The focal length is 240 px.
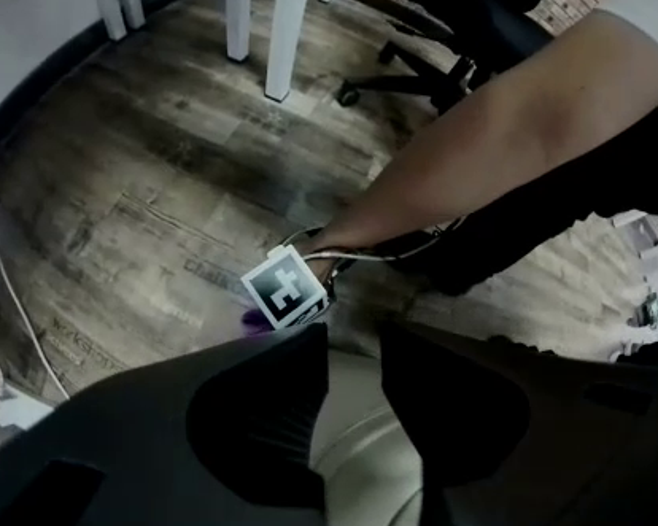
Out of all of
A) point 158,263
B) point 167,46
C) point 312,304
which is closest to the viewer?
point 312,304

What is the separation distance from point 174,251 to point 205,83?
49.9cm

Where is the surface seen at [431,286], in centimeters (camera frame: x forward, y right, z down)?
(57.0, 25.0, 6.5)

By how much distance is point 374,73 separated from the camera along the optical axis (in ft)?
2.315

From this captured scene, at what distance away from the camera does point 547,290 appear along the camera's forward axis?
2.245 ft

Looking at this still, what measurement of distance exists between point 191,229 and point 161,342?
0.751 feet

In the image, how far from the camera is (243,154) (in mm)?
529

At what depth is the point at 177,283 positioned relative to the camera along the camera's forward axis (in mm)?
446

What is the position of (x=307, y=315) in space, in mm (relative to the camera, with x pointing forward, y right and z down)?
(277, -24, 59)

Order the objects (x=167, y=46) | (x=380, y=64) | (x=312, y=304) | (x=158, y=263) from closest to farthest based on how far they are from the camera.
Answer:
(x=312, y=304), (x=158, y=263), (x=167, y=46), (x=380, y=64)

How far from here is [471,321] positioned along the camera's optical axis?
57.8 centimetres

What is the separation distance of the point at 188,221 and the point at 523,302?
3.120 ft

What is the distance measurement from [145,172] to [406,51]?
0.933 metres

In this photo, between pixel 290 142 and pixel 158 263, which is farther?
pixel 290 142

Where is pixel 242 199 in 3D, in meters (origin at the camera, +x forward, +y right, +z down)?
(0.508, -0.194, -0.135)

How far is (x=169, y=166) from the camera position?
48.0cm

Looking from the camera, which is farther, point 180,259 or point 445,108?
point 445,108

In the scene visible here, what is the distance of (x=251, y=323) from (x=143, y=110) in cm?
62.5

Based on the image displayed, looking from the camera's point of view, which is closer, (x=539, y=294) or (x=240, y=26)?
(x=240, y=26)

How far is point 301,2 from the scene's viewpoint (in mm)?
316

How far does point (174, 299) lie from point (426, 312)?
1.775 ft

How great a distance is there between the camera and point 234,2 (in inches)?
15.19

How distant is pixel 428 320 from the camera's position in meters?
0.549
